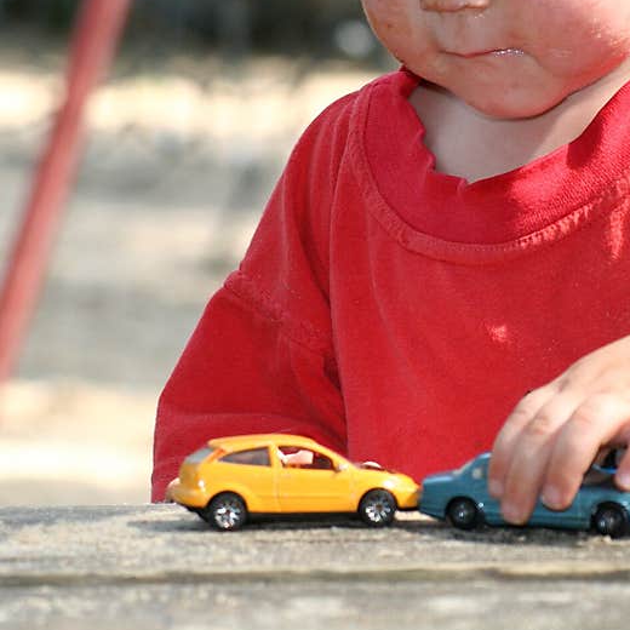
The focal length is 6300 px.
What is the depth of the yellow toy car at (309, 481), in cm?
180.9
